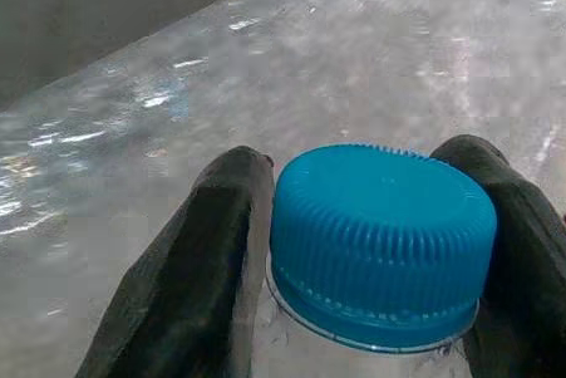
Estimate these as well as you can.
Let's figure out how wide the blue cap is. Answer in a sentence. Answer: The true width of the blue cap is 3.0 cm.
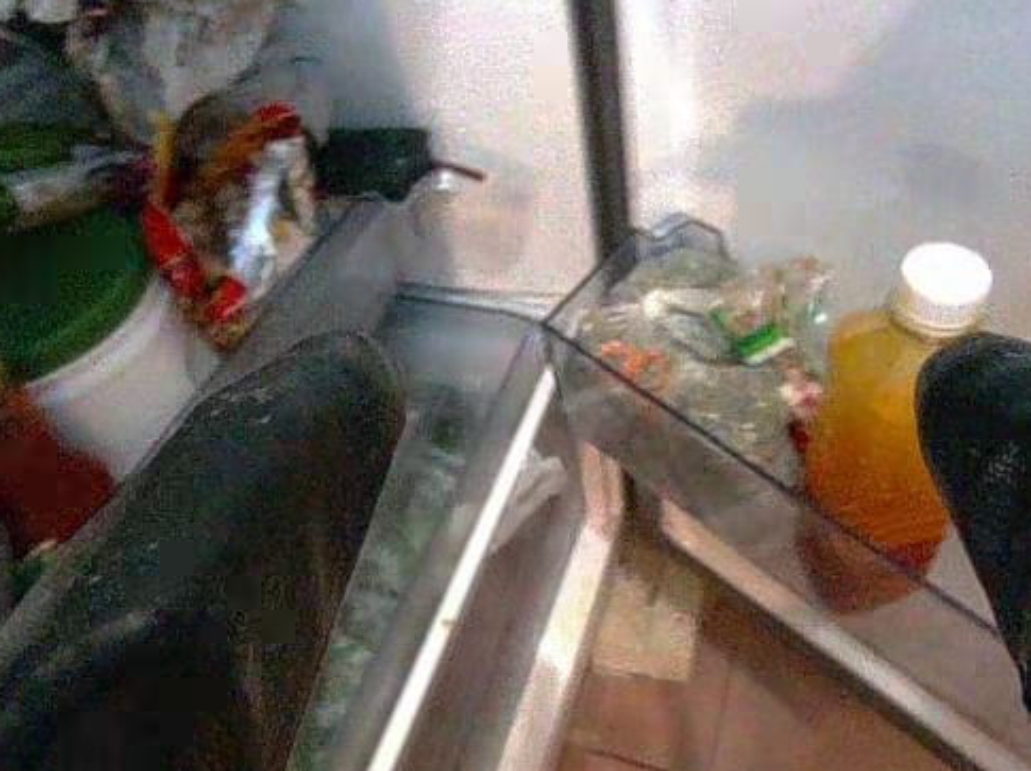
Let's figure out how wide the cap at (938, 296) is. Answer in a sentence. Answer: The true width of the cap at (938, 296) is 2.6 cm.
